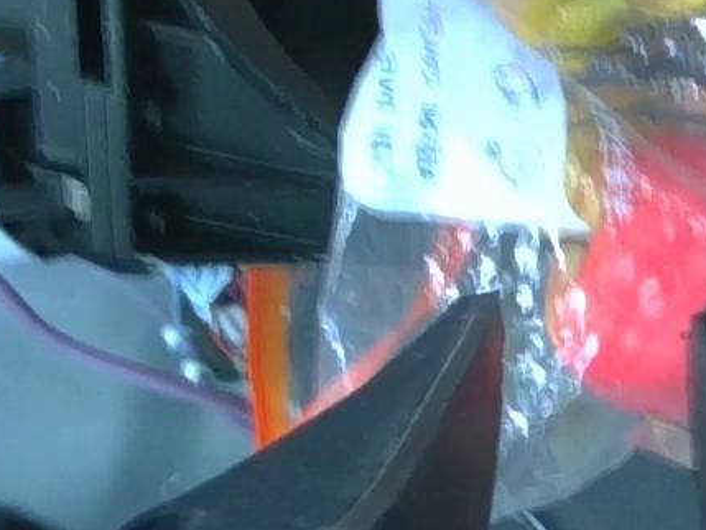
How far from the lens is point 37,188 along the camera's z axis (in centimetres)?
45.0

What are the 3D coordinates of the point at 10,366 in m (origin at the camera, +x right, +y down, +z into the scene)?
(-0.211, 0.063, 0.750)

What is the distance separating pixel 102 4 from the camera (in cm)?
24.5

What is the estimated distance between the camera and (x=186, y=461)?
24.09 inches

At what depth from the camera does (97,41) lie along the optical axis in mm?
247

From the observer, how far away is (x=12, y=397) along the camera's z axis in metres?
0.747

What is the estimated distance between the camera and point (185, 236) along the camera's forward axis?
0.888 feet

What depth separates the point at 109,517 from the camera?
26.00 inches

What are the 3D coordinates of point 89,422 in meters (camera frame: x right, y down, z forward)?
(-0.148, 0.091, 0.681)

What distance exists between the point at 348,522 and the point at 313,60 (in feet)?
0.767

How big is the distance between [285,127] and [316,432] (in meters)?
0.157

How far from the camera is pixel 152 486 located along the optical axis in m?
0.633

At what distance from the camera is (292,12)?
0.979ft

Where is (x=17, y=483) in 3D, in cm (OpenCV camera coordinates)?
(-20.1, 13.4, 73.3)
